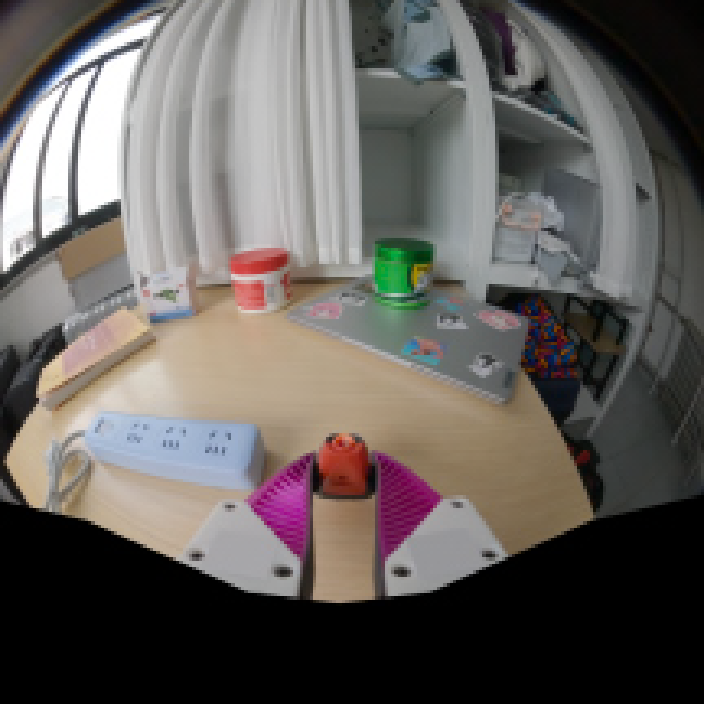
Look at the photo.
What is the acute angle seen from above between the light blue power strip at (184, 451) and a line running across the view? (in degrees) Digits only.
4

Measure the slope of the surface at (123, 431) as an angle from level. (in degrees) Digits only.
4

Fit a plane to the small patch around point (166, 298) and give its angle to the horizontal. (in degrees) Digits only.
82

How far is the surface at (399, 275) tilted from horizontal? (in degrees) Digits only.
87

